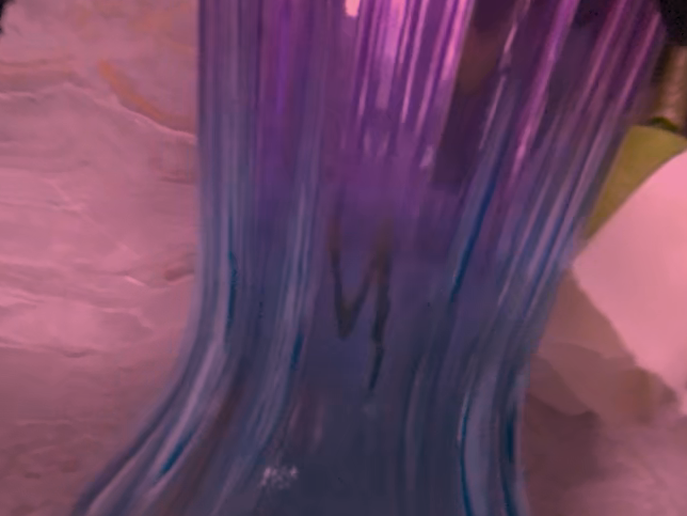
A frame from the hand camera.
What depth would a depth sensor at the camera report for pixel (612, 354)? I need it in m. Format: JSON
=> {"estimate_m": 0.14}
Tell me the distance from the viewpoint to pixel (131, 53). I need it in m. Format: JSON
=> {"estimate_m": 0.19}
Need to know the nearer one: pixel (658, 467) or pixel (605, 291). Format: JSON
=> {"estimate": "pixel (605, 291)"}
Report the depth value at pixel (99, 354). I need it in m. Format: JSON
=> {"estimate_m": 0.18}
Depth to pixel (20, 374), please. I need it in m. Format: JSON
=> {"estimate_m": 0.18}
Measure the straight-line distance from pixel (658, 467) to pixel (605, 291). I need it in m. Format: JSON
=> {"estimate_m": 0.07}
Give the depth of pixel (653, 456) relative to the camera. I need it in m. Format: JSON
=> {"estimate_m": 0.18}
